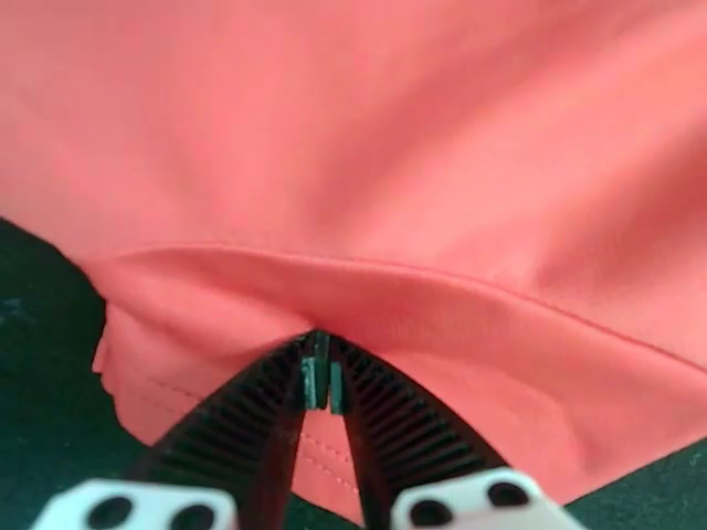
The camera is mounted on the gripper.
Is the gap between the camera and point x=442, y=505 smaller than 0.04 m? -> Nope
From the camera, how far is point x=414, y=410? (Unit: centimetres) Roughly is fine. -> It's roughly 10 cm from the lens.
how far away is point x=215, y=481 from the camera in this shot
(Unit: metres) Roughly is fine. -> Maybe 0.08 m.
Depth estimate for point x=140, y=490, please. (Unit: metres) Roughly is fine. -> 0.07 m, roughly.
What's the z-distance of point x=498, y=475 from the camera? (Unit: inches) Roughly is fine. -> Depth: 3 in.
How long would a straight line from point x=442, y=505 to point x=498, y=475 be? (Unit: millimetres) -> About 11 mm.
